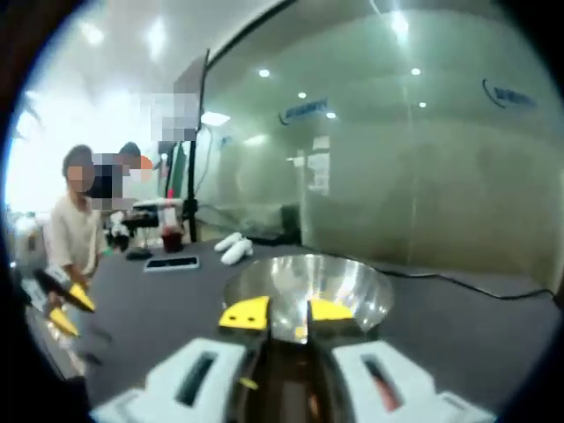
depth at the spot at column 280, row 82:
0.730 metres
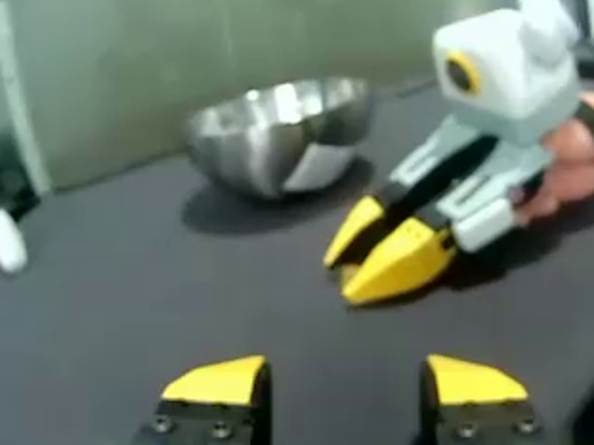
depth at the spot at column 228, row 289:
0.277 metres
